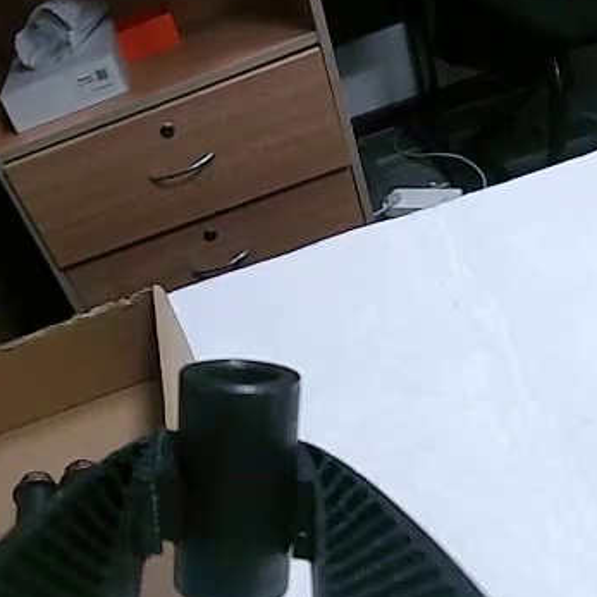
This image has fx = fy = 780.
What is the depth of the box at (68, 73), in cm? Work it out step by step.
Actual span ≈ 15.6 cm
Edges: (2, 100), (119, 54)
Apparent span = sqrt((119 - 2)^2 + (100 - 54)^2) = 126 px
Distance from the camera = focal length * actual span / apparent span = 780 * 15.6 / 126 = 96.6 cm
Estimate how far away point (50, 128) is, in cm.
96.4
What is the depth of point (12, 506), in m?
0.345
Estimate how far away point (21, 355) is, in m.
0.362
